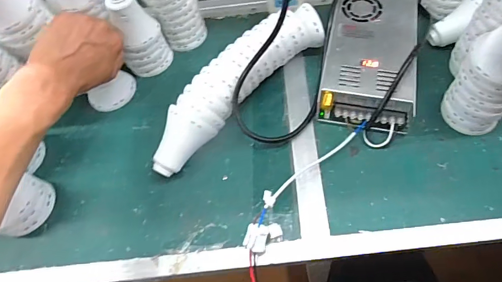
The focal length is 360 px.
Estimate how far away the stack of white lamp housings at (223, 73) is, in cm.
48.0
